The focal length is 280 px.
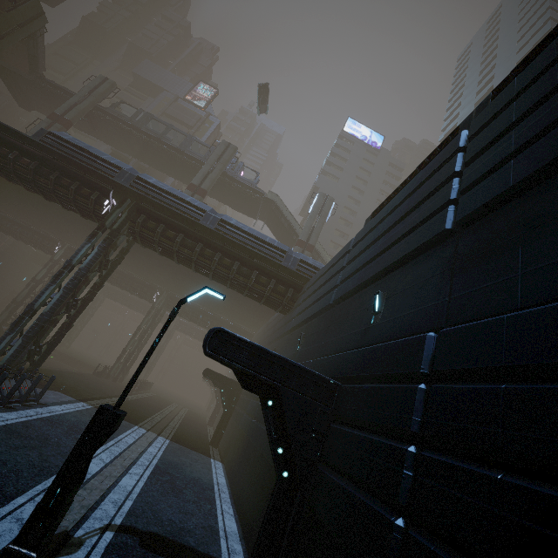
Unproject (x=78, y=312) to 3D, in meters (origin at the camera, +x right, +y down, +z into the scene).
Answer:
(-12.83, 2.14, 17.81)

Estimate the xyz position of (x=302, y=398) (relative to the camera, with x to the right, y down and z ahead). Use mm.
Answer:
(557, 2869, 6727)

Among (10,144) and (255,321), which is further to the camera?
(255,321)

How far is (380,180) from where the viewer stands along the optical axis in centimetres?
6109

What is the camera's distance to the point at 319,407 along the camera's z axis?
6.72 m

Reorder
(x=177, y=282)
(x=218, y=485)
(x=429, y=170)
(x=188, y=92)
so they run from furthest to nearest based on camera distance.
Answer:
(x=188, y=92)
(x=177, y=282)
(x=218, y=485)
(x=429, y=170)

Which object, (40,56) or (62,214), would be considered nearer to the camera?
(62,214)

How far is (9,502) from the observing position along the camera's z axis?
232 inches

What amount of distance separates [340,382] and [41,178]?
838 inches

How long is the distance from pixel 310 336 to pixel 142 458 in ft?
29.7

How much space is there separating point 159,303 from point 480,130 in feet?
124

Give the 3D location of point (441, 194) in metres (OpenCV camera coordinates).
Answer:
(4.01, -2.07, 6.88)

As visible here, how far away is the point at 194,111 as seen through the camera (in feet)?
179

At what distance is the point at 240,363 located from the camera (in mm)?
6664

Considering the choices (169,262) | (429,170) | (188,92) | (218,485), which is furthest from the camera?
(188,92)

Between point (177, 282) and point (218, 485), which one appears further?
point (177, 282)

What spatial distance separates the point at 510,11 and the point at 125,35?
8453cm

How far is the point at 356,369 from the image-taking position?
22.3 ft

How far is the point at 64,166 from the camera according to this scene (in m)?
17.5

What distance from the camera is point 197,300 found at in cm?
3438

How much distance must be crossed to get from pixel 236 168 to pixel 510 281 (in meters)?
36.8

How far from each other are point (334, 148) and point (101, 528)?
6634 centimetres

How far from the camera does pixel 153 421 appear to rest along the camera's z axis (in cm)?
2064
